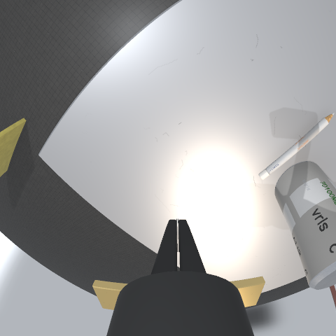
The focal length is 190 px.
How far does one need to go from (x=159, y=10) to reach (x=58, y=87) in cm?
79.3

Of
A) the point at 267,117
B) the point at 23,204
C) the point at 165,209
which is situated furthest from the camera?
the point at 23,204

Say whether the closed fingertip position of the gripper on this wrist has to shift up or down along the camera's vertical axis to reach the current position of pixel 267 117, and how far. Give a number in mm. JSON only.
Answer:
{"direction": "up", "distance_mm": 101}

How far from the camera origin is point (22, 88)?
102.8 centimetres

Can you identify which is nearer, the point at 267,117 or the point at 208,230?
the point at 267,117

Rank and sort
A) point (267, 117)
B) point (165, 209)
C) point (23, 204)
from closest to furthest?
point (267, 117)
point (165, 209)
point (23, 204)

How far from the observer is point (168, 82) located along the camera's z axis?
0.476 feet

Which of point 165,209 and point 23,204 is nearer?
point 165,209

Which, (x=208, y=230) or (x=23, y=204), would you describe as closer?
(x=208, y=230)

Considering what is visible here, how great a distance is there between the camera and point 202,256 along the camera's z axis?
0.932 feet

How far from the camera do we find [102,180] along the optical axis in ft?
0.702

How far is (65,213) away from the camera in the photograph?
5.740 ft

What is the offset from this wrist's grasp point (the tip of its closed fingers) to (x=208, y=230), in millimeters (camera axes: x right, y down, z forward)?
(46, 32, 77)

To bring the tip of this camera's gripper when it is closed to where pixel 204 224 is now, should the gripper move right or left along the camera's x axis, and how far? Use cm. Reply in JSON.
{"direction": "right", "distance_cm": 4.0}

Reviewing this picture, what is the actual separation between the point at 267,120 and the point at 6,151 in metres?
1.844

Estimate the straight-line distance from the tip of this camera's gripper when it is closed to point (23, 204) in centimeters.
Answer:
249.2

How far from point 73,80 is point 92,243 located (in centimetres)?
181.8

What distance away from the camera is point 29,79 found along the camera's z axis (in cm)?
98.8

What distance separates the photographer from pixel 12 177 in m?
1.583

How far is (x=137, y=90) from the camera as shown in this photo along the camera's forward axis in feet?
0.498

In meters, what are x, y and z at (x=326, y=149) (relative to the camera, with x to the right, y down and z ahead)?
(0.177, -0.021, 0.155)

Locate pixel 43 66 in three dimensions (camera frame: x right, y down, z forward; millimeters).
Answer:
(-855, -681, 938)

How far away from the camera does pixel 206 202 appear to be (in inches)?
8.43

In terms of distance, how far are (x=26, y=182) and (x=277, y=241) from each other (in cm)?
214.3

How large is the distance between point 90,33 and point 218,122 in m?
1.109

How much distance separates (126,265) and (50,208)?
1212mm

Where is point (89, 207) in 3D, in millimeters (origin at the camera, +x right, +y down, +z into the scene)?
(-734, 369, 1622)
